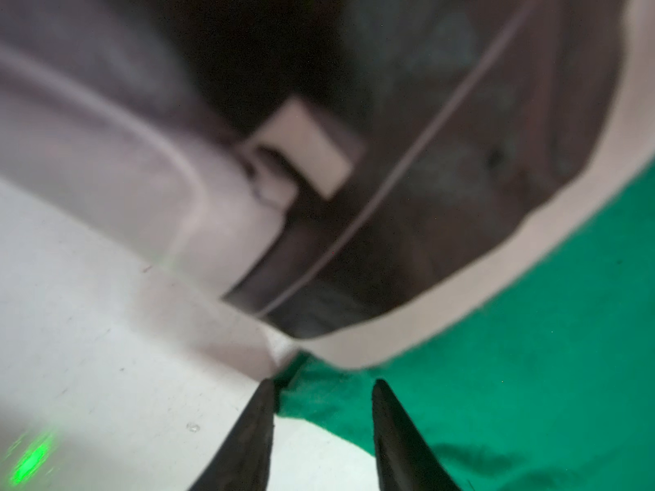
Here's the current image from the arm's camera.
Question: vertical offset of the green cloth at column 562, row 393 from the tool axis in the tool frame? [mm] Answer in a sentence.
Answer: You'd move 23mm down.

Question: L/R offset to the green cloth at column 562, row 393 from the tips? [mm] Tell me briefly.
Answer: About 107mm right.

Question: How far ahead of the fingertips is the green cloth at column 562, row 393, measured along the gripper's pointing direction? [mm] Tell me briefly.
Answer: 18mm.

